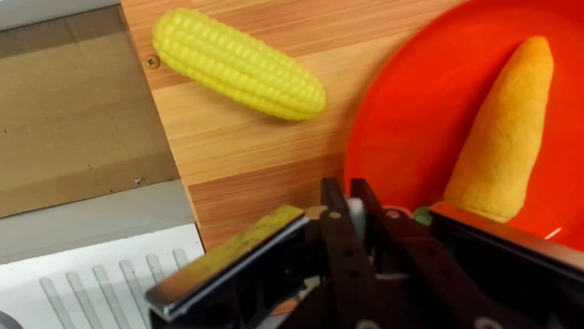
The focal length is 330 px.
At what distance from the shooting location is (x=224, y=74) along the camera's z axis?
0.160m

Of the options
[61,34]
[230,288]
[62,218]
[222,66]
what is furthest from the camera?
[62,218]

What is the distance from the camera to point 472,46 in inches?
7.12

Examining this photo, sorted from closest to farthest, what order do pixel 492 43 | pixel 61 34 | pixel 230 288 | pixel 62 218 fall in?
1. pixel 230 288
2. pixel 492 43
3. pixel 61 34
4. pixel 62 218

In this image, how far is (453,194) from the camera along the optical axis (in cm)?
17.8

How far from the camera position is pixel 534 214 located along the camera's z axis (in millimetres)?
210

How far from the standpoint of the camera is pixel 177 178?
1.048 feet

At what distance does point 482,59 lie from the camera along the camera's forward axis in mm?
183

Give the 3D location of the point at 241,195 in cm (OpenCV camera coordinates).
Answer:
(-3.2, 1.9, 21.2)

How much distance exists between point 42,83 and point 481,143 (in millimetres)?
314

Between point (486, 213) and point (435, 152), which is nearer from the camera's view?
point (486, 213)

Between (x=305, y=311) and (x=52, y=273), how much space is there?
0.222m

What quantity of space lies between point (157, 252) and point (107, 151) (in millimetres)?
125

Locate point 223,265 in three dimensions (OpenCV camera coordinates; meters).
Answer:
(-0.020, 0.029, 0.096)

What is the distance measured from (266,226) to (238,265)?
0.88 inches

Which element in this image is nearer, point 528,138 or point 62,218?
point 528,138

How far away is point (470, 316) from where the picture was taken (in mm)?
69

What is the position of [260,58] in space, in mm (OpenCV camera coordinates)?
(-15, -51, 160)

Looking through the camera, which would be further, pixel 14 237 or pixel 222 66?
pixel 14 237

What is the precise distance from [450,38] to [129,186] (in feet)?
0.950

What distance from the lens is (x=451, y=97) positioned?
189 millimetres

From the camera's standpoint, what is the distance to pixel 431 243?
99 mm

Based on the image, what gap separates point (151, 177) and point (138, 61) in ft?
0.353
